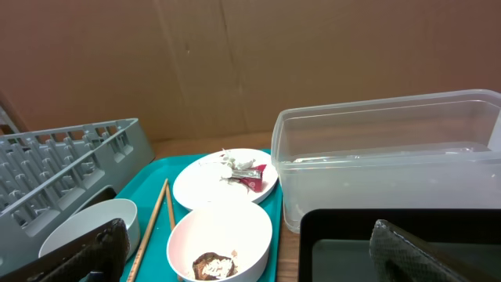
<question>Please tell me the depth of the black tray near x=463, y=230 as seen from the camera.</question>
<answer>26.3 centimetres</answer>
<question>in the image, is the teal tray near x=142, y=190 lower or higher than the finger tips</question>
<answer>higher</answer>
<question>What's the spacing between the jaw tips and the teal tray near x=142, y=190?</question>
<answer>44.6 centimetres</answer>
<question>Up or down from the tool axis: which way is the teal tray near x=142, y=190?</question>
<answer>down</answer>
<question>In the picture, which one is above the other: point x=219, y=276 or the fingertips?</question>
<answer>the fingertips</answer>
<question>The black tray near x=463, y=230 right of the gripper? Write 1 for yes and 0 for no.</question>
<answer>1</answer>
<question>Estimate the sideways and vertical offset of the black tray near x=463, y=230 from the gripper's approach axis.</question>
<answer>right by 22.4 centimetres; down by 12.4 centimetres</answer>
